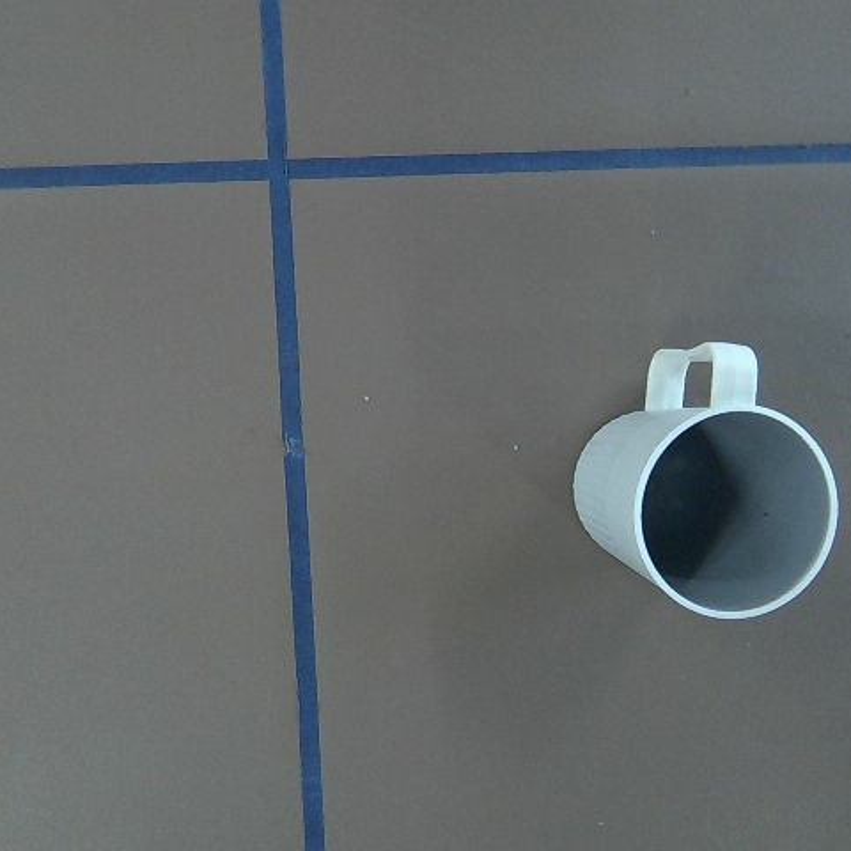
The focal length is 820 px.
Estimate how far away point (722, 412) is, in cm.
32.4
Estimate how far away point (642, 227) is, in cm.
40.9
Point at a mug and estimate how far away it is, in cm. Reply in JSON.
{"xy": [711, 500], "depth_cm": 40.2}
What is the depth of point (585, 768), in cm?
41.5
